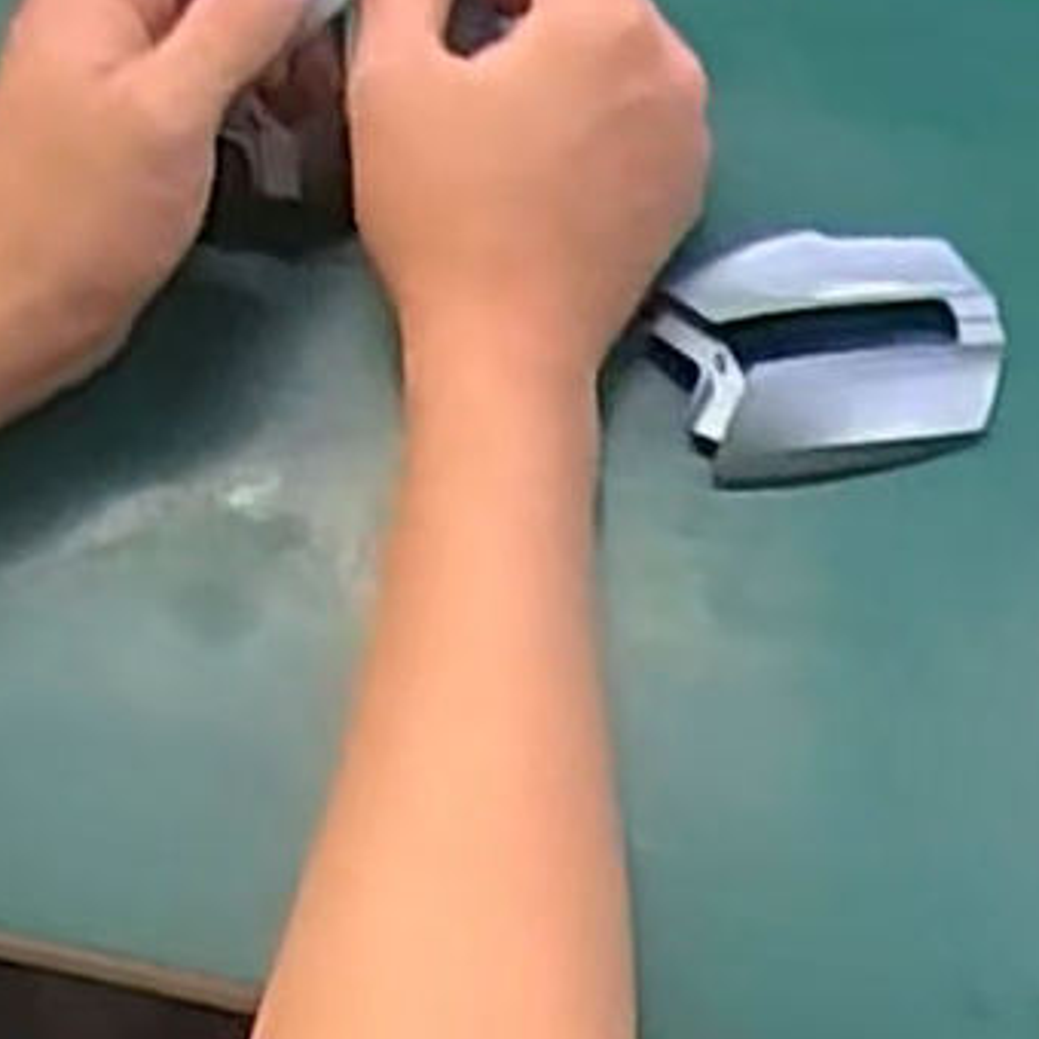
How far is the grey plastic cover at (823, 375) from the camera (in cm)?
54.8
